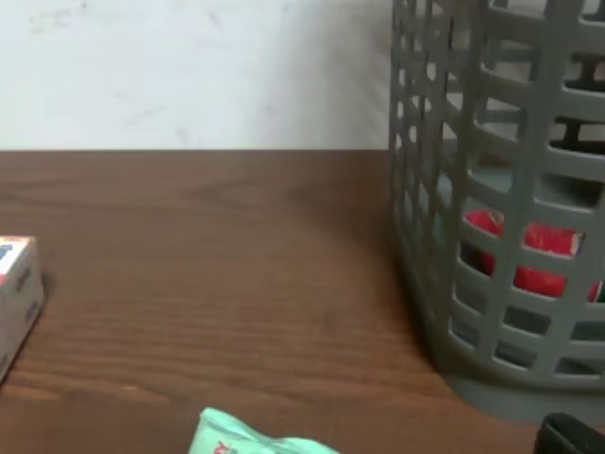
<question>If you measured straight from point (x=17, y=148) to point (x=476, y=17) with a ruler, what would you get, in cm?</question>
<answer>About 52.3 cm.</answer>
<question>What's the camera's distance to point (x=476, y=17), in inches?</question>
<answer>About 9.2 in.</answer>
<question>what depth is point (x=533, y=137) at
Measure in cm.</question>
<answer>About 22.9 cm.</answer>
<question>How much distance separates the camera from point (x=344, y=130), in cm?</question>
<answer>About 62.1 cm.</answer>
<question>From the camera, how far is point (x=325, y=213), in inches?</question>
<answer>About 20.1 in.</answer>
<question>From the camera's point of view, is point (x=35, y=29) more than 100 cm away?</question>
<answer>No.</answer>
